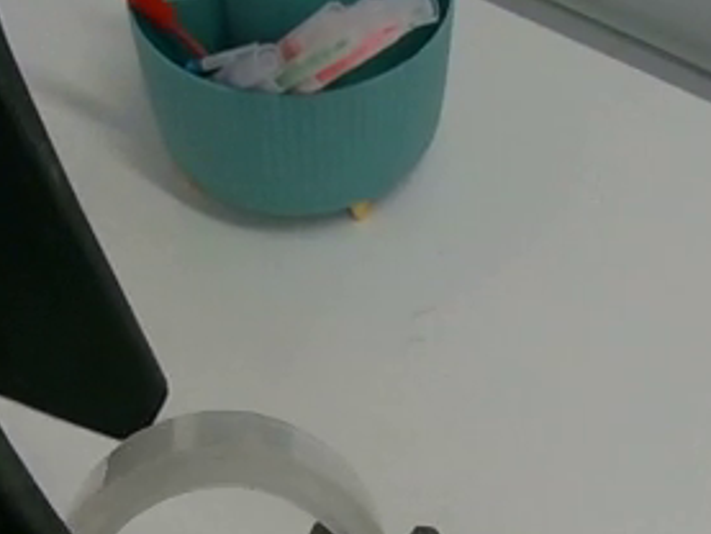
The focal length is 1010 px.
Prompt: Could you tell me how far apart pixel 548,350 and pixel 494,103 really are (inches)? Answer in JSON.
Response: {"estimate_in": 6.5}

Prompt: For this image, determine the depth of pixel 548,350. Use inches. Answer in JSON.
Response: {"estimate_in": 18.3}

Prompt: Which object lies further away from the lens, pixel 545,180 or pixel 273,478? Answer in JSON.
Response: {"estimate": "pixel 545,180"}

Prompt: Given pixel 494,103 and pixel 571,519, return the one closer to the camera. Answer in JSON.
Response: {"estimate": "pixel 571,519"}

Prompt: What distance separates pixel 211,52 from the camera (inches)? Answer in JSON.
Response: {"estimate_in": 19.1}

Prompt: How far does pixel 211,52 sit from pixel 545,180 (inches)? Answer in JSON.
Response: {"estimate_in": 7.1}

